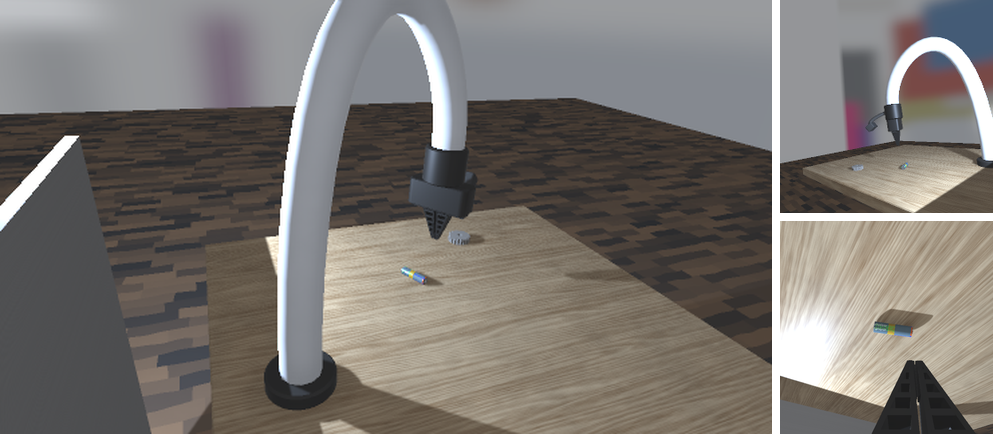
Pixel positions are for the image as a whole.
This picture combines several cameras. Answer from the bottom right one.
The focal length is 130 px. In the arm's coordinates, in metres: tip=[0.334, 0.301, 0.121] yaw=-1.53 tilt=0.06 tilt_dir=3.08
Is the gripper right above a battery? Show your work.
Battery: at (892, 329)
Going straight down, the gripper lands at: (910, 312)
Offset right in the picture ≈ -0.023 m
Offset up in the picture ≈ -0.018 m
Picture right, in the arm's axes = (cos(yaw), sin(yaw)) = (cos(-1.53), sin(-1.53)) = (0.041, -0.999)
Picture up, in the arm's axes = (-sin(yaw), cos(yaw)) = (0.999, 0.041)
Move = offset right × picture right + offset up × picture up = -0.023 × (0.041, -0.999) + (-0.018) × (0.999, 0.041) = (-0.019, 0.022) m
New position = tip + move = (0.334, 0.301) + (-0.019, 0.022) = (0.315, 0.323) m
Length of the move = √((-0.019)² + 0.022²) = 0.029 m
Lined up (within 0.02 m)? 0.029 ≥ 0.02, so no
